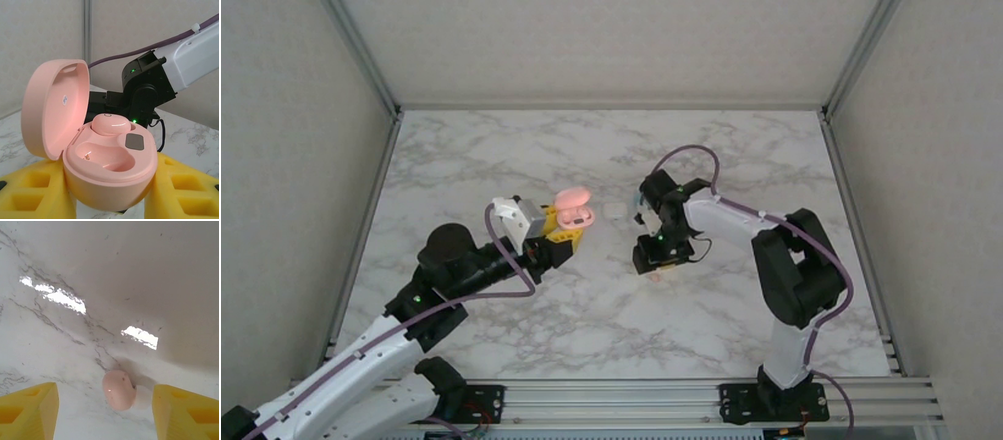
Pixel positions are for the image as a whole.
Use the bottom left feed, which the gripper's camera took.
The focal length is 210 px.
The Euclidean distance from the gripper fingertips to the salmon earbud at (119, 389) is 0.6 inches.
